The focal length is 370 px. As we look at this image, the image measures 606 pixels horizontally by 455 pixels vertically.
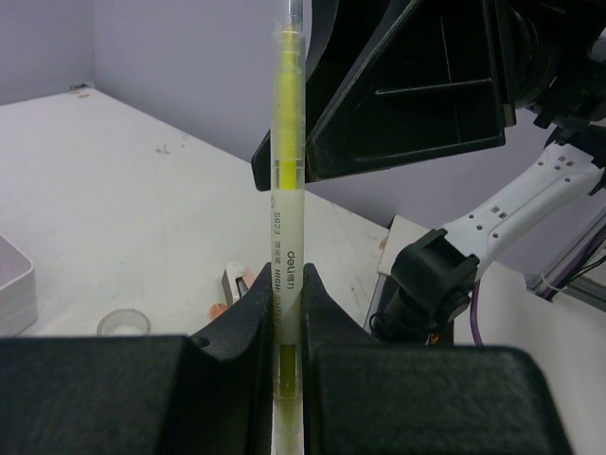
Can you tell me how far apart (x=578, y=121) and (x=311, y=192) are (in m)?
0.563

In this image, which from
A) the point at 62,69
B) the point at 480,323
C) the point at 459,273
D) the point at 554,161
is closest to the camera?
the point at 459,273

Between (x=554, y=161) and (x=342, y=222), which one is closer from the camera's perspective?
(x=554, y=161)

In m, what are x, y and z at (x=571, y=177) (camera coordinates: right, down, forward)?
(0.296, -0.059, 0.412)

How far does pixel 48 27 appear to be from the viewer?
0.677 metres

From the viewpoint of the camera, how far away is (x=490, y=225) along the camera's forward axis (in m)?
0.410

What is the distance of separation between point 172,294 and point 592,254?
66.7 centimetres

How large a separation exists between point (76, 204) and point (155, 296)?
0.194 m

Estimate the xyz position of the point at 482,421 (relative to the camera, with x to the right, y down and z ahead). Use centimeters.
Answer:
(1.5, 1.7, 3.2)

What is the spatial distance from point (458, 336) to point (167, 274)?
1.345ft

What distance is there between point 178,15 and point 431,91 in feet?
2.376

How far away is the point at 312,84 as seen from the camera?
0.155 m

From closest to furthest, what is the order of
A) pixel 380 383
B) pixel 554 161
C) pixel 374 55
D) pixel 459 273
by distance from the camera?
pixel 380 383 < pixel 374 55 < pixel 459 273 < pixel 554 161

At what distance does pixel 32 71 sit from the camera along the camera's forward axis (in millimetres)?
685

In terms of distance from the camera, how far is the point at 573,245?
63.1 centimetres

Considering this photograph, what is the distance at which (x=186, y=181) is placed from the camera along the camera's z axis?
62.1 centimetres

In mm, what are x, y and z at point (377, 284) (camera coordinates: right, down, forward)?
(105, 84, 569)

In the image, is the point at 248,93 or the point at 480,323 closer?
the point at 480,323

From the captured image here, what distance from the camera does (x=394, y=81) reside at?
12.4cm

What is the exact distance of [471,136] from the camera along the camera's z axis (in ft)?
0.455

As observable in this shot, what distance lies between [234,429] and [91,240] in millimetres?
483

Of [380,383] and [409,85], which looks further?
[409,85]

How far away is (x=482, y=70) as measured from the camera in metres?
0.136
